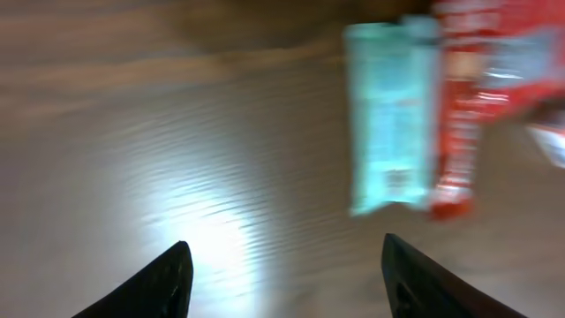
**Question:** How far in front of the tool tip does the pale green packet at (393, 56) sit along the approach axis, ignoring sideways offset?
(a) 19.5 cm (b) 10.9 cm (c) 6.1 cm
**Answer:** b

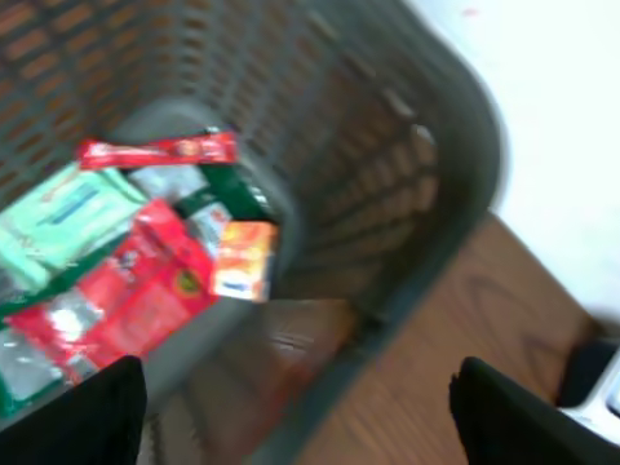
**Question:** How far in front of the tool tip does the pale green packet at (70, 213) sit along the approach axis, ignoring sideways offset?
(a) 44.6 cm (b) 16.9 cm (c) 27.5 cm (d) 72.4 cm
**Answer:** c

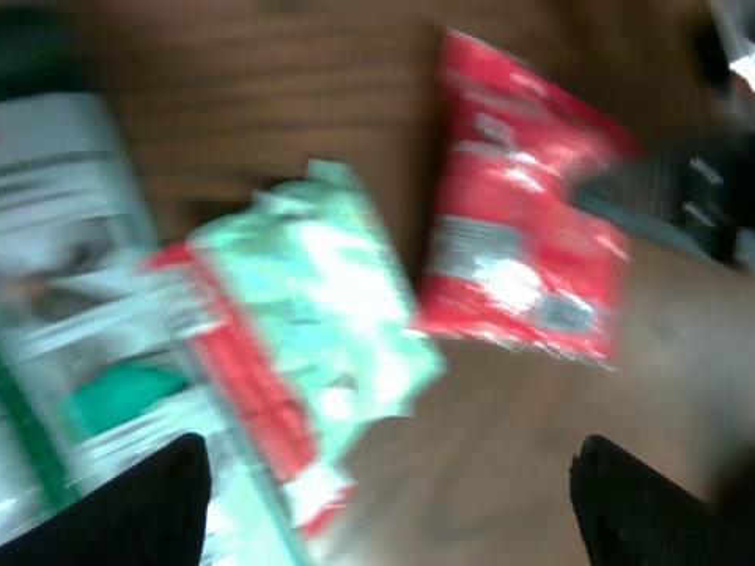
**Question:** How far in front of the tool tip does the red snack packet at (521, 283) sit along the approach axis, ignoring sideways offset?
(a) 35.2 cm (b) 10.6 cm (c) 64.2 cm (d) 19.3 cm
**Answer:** d

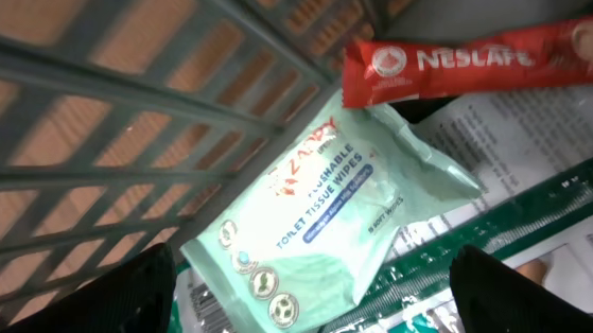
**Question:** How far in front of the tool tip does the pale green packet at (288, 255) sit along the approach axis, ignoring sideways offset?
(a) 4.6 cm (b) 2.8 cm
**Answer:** a

